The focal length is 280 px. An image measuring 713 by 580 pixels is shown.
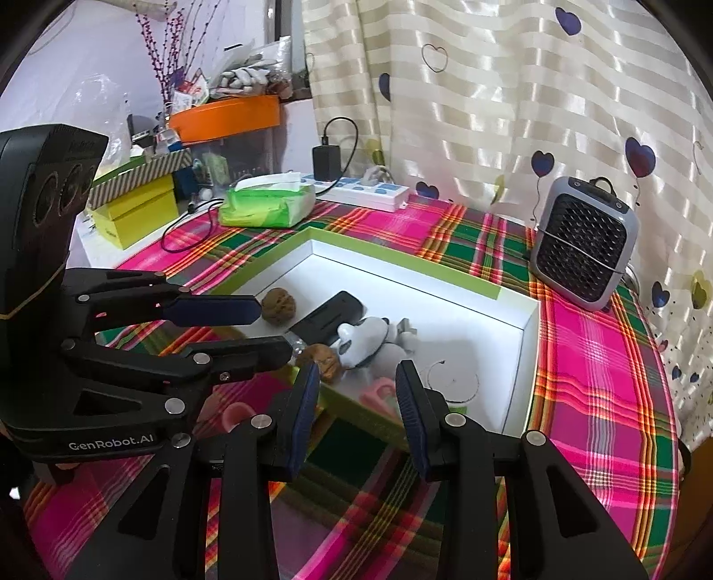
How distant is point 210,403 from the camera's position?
0.164m

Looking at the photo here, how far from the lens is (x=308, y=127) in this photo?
52.9 centimetres

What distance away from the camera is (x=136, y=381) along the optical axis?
0.239 feet

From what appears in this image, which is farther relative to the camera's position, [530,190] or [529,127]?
[530,190]

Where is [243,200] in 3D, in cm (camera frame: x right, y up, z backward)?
(-17.1, 15.1, -37.5)

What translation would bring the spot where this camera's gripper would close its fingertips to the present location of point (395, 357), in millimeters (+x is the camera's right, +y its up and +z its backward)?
(24, -1, -44)

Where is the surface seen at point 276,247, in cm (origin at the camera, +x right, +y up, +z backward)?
(-7.6, 5.0, -25.6)

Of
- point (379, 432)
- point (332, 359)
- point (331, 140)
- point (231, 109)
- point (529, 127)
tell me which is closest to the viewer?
point (379, 432)

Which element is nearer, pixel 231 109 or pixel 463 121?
pixel 463 121

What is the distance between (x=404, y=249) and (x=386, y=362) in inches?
7.37

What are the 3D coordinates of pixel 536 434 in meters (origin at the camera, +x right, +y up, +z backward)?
(0.056, -0.042, -0.063)

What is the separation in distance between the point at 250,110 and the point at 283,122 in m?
0.125

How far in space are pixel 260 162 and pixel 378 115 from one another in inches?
11.86

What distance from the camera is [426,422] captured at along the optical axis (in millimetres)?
77

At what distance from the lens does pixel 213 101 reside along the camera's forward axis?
0.376 metres

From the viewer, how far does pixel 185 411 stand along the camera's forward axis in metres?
0.070

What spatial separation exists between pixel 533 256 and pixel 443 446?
0.964 feet

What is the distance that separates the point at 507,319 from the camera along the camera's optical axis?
217 mm

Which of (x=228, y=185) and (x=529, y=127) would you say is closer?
(x=529, y=127)

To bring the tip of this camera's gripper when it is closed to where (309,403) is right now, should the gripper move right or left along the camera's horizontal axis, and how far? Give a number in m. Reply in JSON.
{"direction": "left", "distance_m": 0.018}

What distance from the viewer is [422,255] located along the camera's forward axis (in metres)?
0.314

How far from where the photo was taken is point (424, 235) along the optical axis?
35.6 cm

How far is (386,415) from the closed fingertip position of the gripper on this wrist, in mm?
26

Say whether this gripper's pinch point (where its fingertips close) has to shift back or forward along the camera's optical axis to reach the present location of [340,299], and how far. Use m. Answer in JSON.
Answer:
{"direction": "forward", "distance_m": 0.090}

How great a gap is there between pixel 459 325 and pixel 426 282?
5.1cm

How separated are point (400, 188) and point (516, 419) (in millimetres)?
403

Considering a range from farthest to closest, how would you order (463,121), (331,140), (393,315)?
(331,140) > (463,121) > (393,315)
